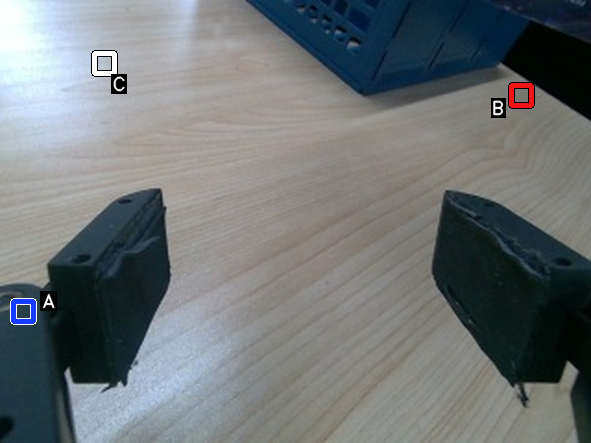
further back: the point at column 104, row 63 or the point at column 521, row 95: point at column 521, row 95
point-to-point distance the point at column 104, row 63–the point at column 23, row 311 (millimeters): 244
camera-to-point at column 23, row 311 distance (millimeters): 65
